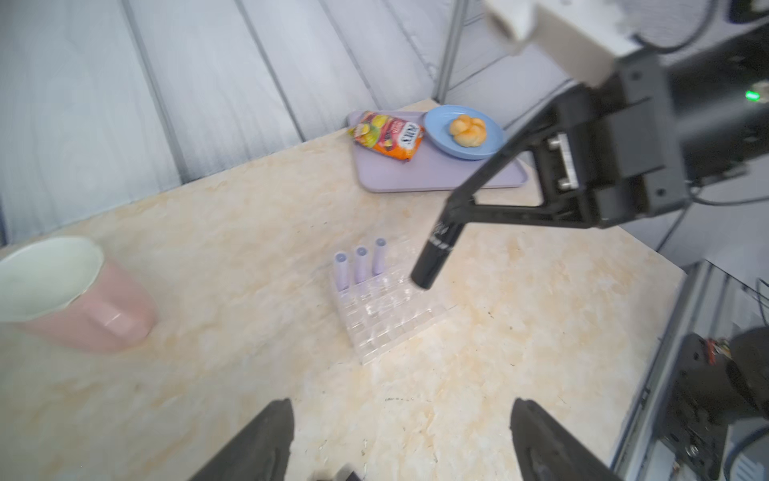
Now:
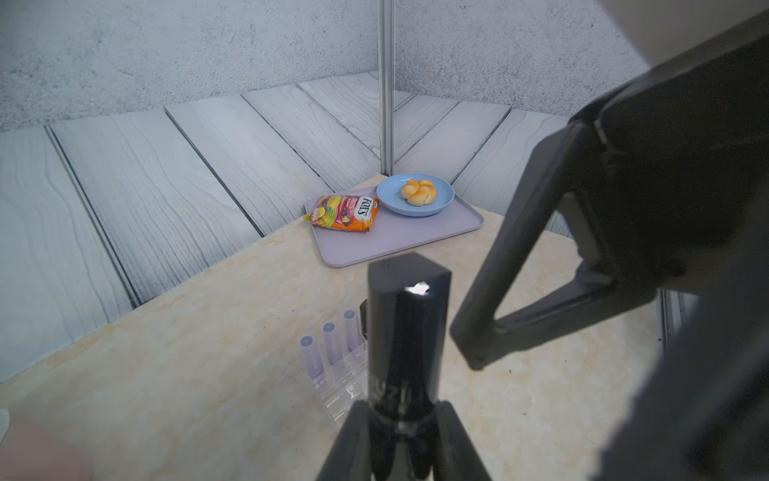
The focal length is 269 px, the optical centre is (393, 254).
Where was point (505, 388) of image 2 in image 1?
[502, 340]
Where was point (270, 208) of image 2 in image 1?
[314, 112]
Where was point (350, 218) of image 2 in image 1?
[392, 143]
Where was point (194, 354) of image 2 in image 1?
[237, 240]
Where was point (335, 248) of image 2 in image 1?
[371, 170]
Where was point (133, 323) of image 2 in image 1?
[184, 197]
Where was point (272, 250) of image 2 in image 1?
[311, 158]
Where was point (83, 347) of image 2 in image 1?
[142, 208]
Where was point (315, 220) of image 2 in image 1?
[357, 137]
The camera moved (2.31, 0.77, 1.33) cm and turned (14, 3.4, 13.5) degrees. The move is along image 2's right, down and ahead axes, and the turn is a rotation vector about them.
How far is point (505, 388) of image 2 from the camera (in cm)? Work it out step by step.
Match in image 1: (502, 340)
Lens distortion: small, but non-square pixels can throw off triangulation
Depth ≈ 34.0 cm
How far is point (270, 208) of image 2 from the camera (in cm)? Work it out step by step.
Match in image 1: (314, 112)
Lens distortion: small, but non-square pixels can throw off triangulation
Depth ≈ 58.4 cm
